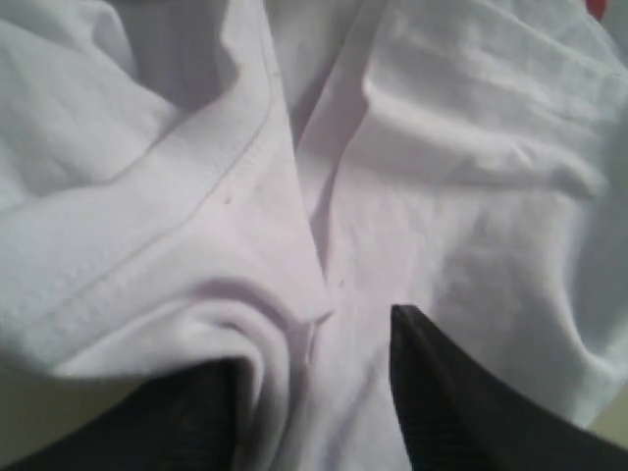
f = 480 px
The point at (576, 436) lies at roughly 6.5 centimeters from the camera.
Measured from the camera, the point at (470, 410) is 7.3 centimeters away.
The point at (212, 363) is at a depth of 9.0 centimeters.
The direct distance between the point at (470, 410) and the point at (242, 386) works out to 5.4 centimeters.
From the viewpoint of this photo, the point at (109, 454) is 6.2 centimeters away.
